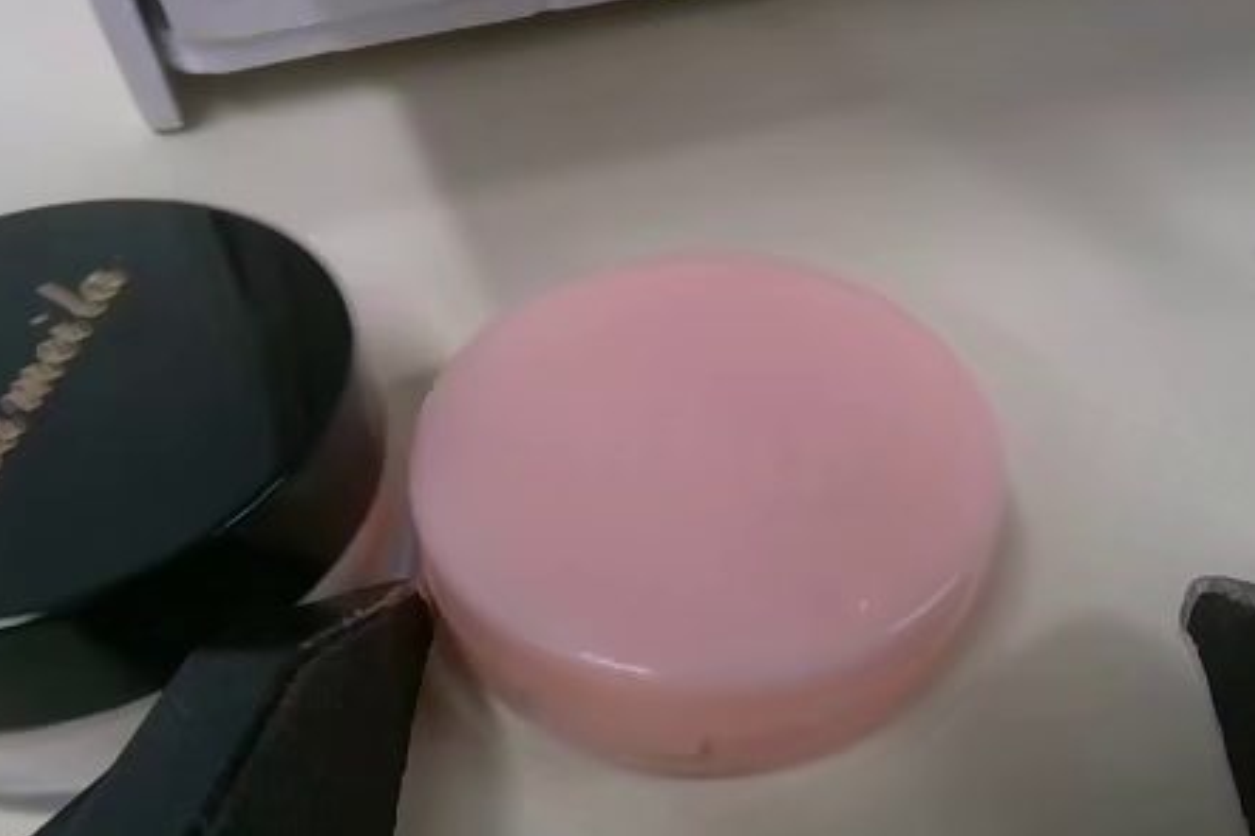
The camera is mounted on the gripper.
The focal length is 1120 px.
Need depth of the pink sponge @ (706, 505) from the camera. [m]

Approximately 0.092 m.

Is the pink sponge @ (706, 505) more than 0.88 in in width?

Yes

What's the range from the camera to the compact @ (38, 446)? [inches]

Close to 3.5 in.

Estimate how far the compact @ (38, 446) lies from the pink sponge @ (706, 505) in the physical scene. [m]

Estimated: 0.054 m.

